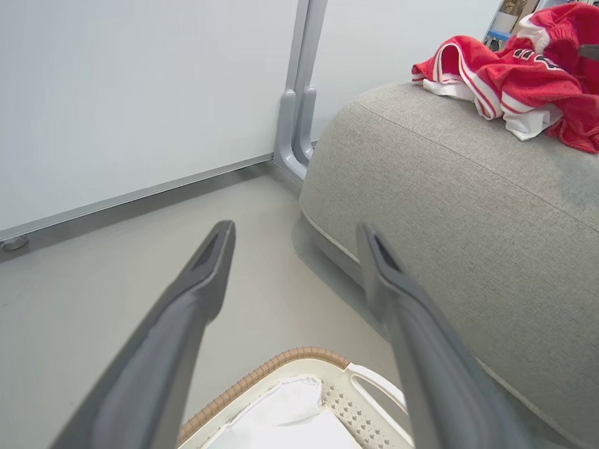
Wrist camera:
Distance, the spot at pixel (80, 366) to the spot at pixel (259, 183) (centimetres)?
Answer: 50.1 cm.
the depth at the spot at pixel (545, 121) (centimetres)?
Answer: 34.2 cm.
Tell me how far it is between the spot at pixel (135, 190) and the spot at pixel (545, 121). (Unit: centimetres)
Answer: 60.9 cm.
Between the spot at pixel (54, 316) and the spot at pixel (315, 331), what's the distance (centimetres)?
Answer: 37.4 cm.
